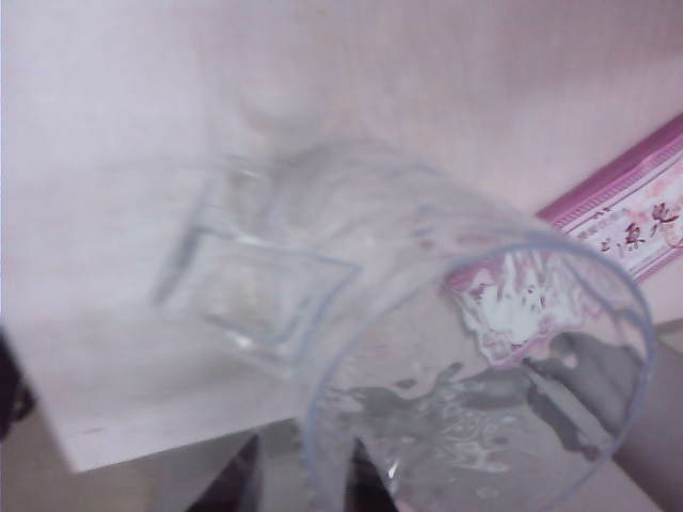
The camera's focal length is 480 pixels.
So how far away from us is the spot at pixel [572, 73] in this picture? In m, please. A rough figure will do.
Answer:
Looks like 0.17 m.
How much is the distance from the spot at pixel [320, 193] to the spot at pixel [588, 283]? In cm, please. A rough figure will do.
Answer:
roughly 12 cm
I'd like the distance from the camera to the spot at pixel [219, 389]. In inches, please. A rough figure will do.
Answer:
About 8 in.
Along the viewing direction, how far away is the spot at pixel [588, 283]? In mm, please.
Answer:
About 198 mm.
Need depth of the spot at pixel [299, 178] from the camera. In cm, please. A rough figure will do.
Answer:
About 16 cm.
